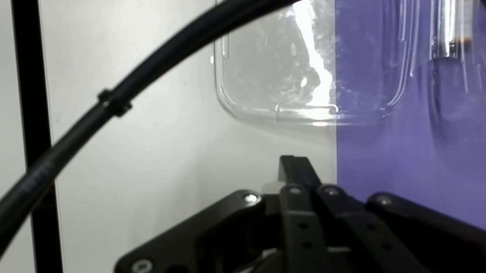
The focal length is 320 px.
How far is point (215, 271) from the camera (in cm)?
10.5
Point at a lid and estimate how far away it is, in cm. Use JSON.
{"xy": [301, 76], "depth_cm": 25.1}
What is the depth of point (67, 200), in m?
0.229
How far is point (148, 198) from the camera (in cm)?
23.5
